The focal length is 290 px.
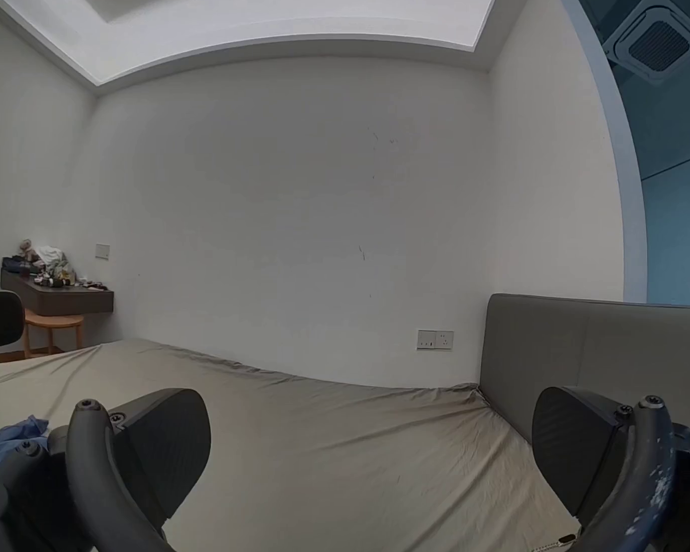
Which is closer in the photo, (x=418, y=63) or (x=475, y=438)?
(x=475, y=438)

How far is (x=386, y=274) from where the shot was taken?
1.351m

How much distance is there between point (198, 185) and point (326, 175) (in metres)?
0.759

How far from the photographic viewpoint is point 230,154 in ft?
4.760

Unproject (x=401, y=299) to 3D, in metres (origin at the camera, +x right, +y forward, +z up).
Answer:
(0.269, 1.341, -0.116)

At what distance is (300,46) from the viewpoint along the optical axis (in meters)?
1.328

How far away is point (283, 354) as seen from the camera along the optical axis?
139.2 centimetres

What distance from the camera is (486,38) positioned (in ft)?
3.447

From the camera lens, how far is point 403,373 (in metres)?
1.332

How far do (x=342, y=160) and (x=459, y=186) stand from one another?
0.625m

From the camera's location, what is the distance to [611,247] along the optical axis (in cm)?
53.3

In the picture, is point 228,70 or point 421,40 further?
point 228,70

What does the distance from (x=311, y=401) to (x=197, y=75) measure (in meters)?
2.129

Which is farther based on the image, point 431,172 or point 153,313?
point 153,313

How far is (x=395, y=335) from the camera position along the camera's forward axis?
1341 millimetres

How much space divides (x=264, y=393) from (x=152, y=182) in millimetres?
1447

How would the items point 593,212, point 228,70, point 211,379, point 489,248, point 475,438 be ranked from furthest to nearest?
point 228,70 > point 489,248 > point 211,379 > point 475,438 > point 593,212

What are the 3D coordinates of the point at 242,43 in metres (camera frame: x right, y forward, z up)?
(-0.691, 1.319, 1.422)

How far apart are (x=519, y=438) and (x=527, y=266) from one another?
0.676 metres

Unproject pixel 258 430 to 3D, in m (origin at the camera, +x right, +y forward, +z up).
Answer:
(-0.289, 0.825, -0.504)

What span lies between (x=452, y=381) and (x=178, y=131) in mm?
2188

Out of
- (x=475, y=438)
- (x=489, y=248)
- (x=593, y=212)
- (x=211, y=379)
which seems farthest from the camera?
(x=489, y=248)

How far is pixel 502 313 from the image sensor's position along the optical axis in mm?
1089
